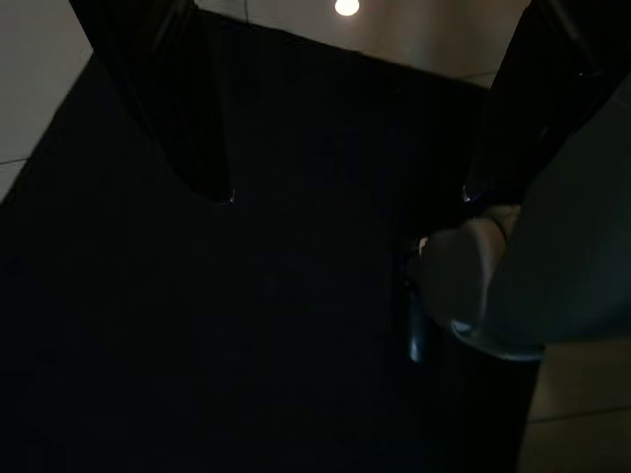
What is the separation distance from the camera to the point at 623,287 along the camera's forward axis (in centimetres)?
14.6

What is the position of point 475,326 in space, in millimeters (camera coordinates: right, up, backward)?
(112, -59, -272)

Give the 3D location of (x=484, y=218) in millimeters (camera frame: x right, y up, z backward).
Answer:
(127, 19, -292)

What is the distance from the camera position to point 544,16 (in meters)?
0.073

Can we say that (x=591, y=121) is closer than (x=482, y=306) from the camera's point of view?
Yes

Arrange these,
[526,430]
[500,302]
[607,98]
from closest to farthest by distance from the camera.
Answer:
[607,98] → [500,302] → [526,430]

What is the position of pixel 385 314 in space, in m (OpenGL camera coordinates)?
(0.097, -0.100, -0.544)

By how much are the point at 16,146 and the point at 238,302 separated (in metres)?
0.482

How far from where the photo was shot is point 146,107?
0.230 ft

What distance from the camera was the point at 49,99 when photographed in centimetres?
69.1

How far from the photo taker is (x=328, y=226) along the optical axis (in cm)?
58.8

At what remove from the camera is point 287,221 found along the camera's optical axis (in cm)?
59.1

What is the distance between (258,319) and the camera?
1.793 ft

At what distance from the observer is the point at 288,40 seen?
2.373 ft

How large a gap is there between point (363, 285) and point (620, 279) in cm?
41.8

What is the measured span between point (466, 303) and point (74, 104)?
733mm

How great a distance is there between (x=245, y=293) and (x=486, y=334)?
36.6cm

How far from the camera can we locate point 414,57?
707 mm

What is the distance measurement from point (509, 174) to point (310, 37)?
729mm

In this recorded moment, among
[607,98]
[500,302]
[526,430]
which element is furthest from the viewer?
[526,430]

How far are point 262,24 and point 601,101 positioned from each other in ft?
2.568

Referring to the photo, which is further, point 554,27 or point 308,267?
point 308,267

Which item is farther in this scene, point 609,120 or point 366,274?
point 366,274
